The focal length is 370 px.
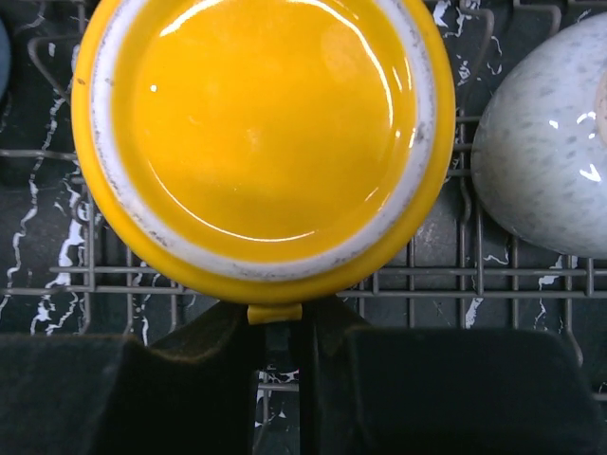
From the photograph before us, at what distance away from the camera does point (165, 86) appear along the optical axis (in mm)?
76

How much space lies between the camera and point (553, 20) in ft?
0.68

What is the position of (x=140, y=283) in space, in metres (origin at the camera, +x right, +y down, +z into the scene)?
(-0.105, 0.034, 0.239)

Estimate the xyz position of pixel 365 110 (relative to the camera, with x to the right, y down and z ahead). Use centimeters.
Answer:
(1.3, -2.5, 7.8)

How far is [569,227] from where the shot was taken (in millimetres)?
135

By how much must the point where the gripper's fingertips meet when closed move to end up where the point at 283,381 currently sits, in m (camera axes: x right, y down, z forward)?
(-0.005, 0.076, 0.079)

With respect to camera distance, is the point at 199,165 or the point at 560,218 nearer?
the point at 199,165

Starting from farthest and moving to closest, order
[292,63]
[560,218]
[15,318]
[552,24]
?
1. [15,318]
2. [552,24]
3. [560,218]
4. [292,63]

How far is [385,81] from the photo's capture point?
7.8 centimetres

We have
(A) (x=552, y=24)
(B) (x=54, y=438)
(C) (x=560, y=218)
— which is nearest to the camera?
(B) (x=54, y=438)

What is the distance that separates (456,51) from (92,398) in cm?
24.3

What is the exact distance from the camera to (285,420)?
0.755ft

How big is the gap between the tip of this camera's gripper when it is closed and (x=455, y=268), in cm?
11.2

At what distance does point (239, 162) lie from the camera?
0.08m

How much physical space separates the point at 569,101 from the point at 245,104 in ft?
0.38

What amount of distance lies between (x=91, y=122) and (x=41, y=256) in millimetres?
221

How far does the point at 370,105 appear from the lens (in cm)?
7.8

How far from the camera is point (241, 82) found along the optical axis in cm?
7.6

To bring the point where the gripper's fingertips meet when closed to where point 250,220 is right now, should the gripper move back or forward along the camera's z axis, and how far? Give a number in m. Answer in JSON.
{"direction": "back", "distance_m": 0.071}

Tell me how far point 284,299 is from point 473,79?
0.631 feet

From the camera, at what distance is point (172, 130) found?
0.08m

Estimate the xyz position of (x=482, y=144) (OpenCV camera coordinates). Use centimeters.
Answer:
(7.9, -3.8, 16.5)

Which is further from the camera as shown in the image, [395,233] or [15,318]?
[15,318]

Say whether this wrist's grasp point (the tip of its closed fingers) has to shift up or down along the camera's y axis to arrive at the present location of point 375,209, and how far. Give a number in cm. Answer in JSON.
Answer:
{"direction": "up", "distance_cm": 2.1}

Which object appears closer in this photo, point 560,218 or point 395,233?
point 395,233

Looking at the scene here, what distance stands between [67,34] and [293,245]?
25.8 centimetres

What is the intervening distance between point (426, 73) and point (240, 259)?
54 mm
